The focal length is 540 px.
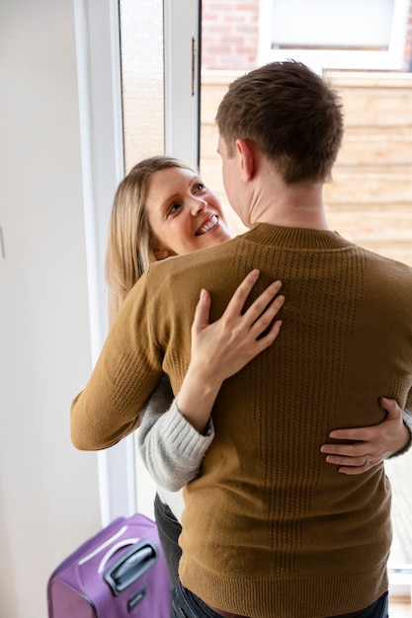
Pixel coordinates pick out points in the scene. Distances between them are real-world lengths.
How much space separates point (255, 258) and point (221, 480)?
1.11 ft

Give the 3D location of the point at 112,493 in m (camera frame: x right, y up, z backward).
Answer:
(-0.32, -0.63, -1.84)

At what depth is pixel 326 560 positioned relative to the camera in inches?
32.6

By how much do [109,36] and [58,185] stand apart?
415 mm

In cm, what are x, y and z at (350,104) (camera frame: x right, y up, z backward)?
(40, 57, -149)

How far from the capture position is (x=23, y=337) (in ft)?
5.22

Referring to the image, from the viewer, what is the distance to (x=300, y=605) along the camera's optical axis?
2.72 feet

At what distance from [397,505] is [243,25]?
1.68 m

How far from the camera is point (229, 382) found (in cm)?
78

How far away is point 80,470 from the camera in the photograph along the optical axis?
1.71 m

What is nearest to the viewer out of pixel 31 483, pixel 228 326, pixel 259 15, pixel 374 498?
pixel 228 326

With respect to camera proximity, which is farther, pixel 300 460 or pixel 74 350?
pixel 74 350

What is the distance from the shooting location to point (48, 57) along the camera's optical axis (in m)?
1.35

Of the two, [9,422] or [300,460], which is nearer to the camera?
[300,460]

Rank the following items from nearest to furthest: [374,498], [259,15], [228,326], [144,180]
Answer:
1. [228,326]
2. [374,498]
3. [144,180]
4. [259,15]

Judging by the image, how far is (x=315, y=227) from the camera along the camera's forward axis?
78 cm

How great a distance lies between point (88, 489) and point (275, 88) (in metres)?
1.41

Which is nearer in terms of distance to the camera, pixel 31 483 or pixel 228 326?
pixel 228 326

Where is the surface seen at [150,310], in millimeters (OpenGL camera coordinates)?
(-81, -2, -782)

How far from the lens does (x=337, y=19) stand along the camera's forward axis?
143 centimetres

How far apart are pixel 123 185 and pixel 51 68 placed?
39 cm

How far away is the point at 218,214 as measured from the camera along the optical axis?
1.26 metres

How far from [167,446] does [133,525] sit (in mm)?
1017
